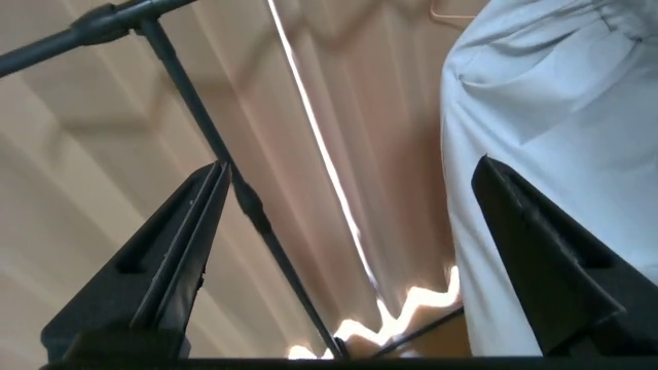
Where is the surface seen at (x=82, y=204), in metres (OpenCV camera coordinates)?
(-0.447, 0.036, 0.618)

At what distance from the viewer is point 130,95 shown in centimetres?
54.6

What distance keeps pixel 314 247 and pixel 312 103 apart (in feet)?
1.330

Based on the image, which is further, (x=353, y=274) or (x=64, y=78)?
(x=353, y=274)

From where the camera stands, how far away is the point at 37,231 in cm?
61.4

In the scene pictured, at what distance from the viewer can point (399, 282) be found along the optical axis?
42.32 inches

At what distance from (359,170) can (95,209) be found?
536mm

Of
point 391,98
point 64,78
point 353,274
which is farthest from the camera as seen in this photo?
point 353,274

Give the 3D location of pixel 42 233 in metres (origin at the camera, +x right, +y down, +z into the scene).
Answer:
(-0.523, 0.092, 0.621)

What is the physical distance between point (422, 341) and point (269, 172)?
0.767m

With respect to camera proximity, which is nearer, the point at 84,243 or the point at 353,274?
the point at 84,243

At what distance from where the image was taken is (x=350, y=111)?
689mm

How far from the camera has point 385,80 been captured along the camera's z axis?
0.692m

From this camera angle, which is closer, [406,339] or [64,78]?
[64,78]

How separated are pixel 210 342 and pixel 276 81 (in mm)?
777

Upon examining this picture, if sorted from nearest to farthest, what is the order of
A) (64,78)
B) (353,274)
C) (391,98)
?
(64,78) → (391,98) → (353,274)

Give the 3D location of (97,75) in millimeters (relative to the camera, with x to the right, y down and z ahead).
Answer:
(-349, -168, 514)

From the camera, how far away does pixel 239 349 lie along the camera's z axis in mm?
1033

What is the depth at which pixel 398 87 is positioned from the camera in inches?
28.00

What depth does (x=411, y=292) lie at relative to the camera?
1149 millimetres

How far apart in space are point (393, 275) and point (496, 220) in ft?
3.095

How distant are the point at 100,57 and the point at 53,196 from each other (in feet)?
0.894

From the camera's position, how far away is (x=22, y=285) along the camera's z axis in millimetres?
665
